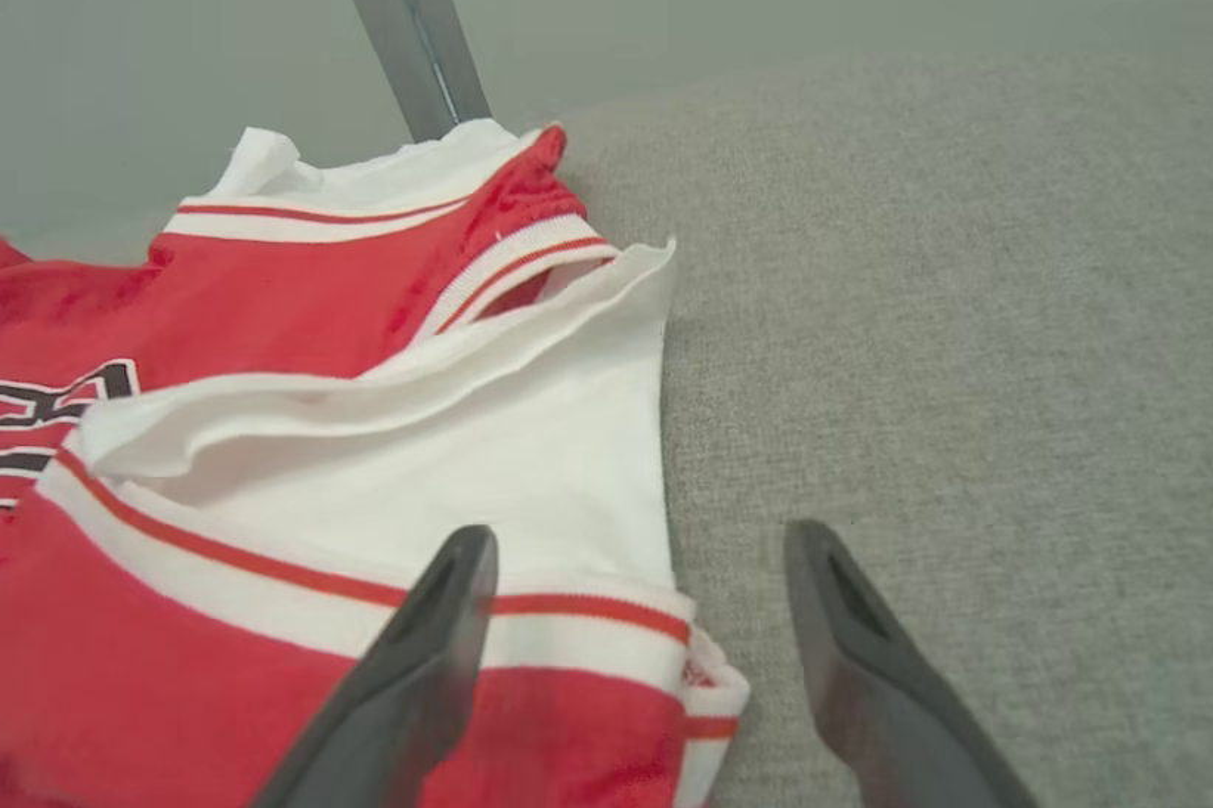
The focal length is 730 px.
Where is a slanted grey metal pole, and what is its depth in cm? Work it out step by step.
Pixel: (427, 87)
Edge pixels: (376, 52), (458, 18)
Span in pixels = sqrt((458 - 376)^2 + (52 - 18)^2) = 89 px
Actual span: about 7.3 cm
Distance = focal length * actual span / span in pixels = 730 * 7.3 / 89 = 59.9 cm
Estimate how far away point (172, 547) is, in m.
0.153
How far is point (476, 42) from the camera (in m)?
0.587
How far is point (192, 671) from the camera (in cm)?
13.8
